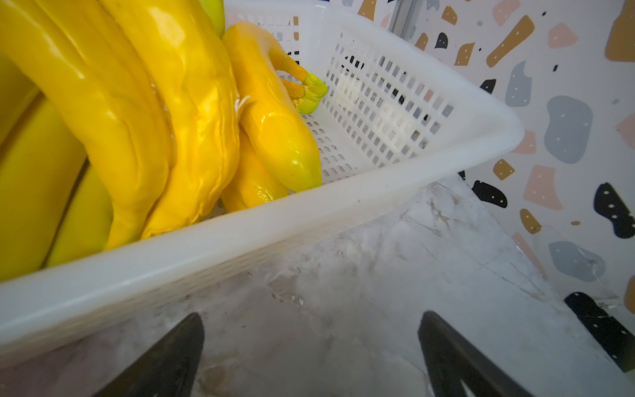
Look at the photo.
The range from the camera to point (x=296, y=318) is 148 millimeters.
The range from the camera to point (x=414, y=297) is 166 millimeters.
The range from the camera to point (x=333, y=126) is 266 millimeters.
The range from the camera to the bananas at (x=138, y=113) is 87 millimeters.
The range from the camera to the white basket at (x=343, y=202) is 78 millimeters.
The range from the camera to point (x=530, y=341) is 156 millimeters.
